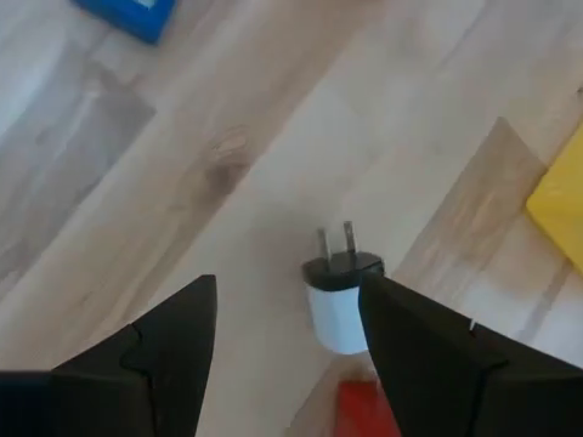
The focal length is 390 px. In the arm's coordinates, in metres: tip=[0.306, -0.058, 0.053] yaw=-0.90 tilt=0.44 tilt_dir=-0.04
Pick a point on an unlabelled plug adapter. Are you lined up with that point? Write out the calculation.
Unlabelled plug adapter: pixel (334, 271)
Where the gripper would land: (237, 264)
Offset right in the picture ≈ 0.035 m
Offset up in the picture ≈ -0.002 m
Picture right, in the arm's axes = (cos(yaw), sin(yaw)) = (cos(-0.90), sin(-0.90)) = (0.622, -0.783)
Picture up, in the arm's axes = (-sin(yaw), cos(yaw)) = (0.783, 0.622)
Move = offset right * picture right + offset up * picture up = 0.035 * (0.622, -0.783) + (-0.002) * (0.783, 0.622) = (0.020, -0.029) m
Target = tip + move = (0.306, -0.058) + (0.020, -0.029) = (0.326, -0.087) m
Distance to move = sqrt(0.020^2 + (-0.029)^2) = 0.035 m
Lined up (within 0.02 m)? 0.035 >= 0.02, so no
